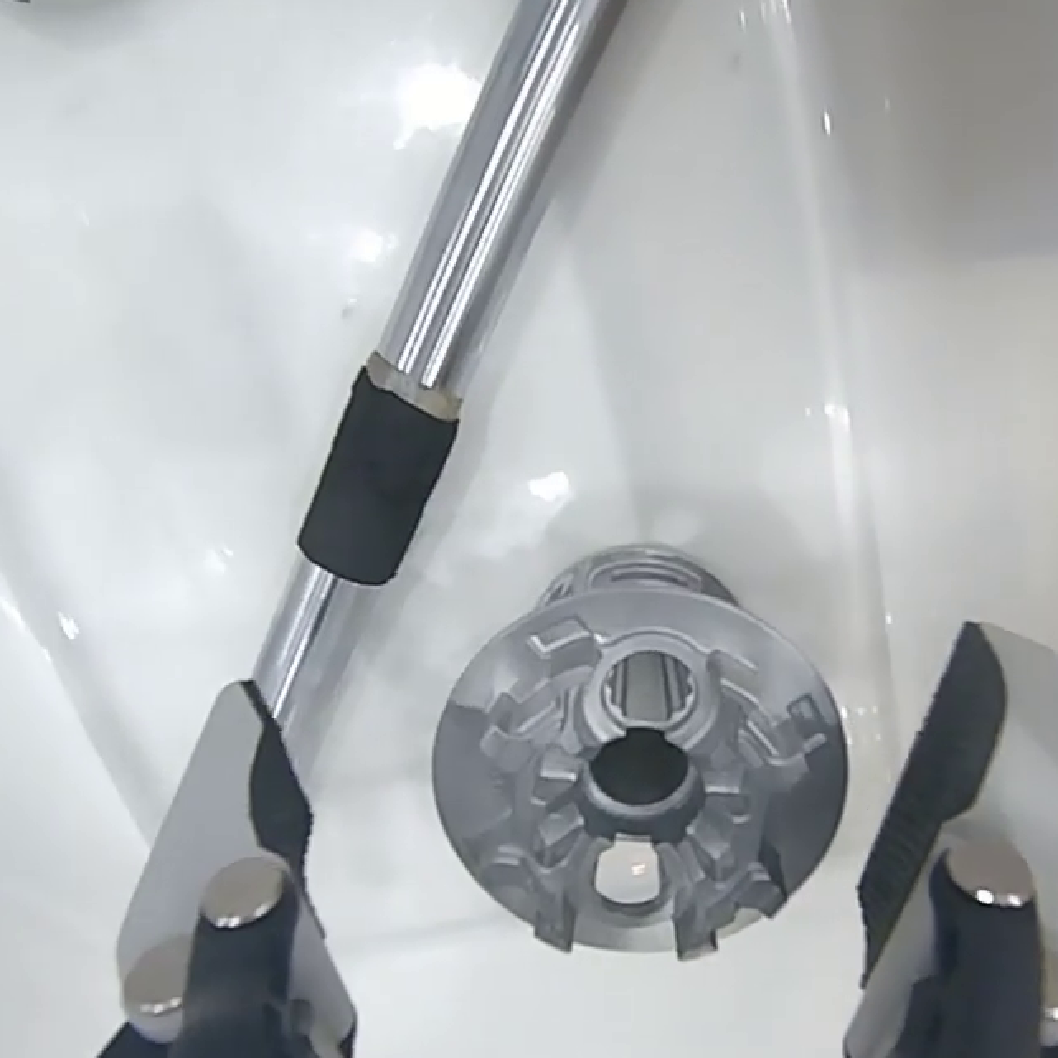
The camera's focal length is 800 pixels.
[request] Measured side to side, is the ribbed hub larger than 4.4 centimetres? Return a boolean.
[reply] true
